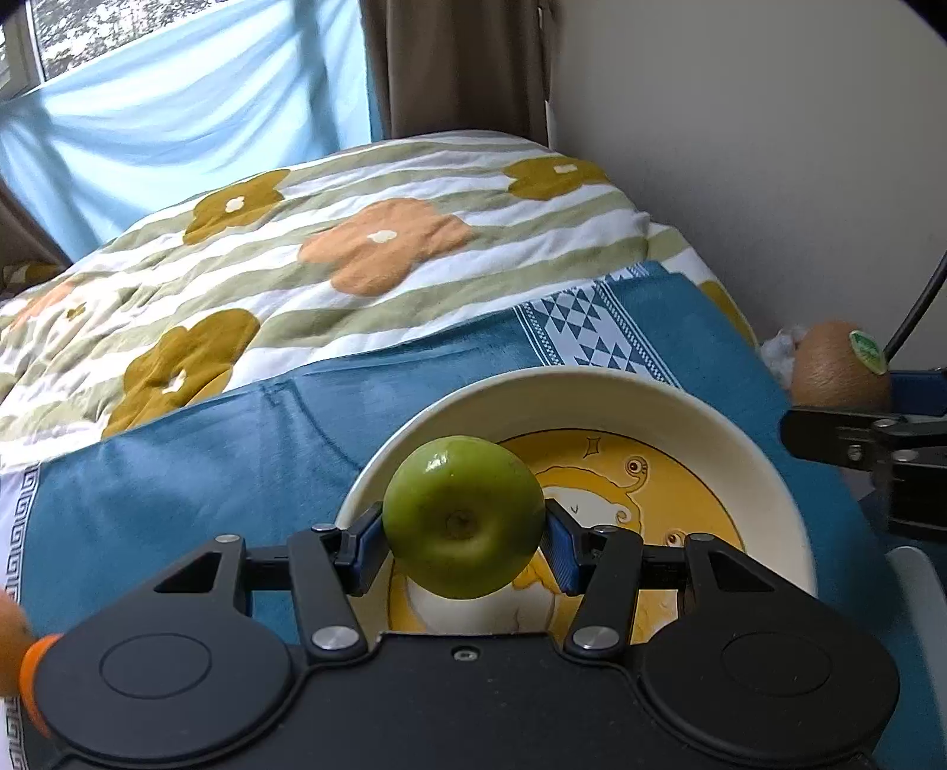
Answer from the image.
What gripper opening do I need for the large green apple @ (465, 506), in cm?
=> 4.7 cm
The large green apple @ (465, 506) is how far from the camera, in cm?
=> 12.0 cm
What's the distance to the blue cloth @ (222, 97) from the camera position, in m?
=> 0.943 m
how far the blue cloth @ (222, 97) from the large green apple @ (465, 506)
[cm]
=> 149.0 cm
